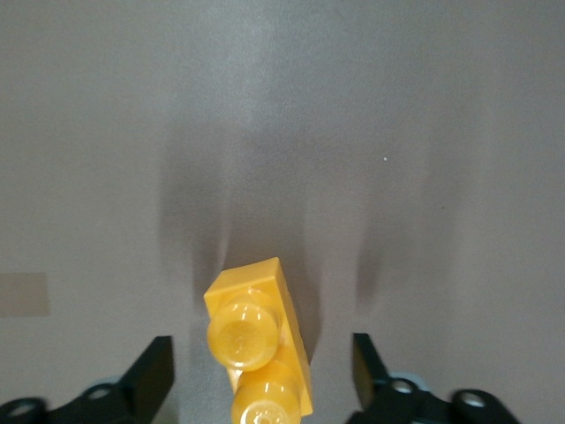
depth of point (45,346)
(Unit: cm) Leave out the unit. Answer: 17.5
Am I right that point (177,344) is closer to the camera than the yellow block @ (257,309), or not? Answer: no
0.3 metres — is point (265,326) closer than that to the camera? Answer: yes
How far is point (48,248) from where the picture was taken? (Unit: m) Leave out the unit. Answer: 0.171
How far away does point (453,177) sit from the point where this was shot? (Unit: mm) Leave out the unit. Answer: 165
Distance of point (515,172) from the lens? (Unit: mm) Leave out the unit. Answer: 164
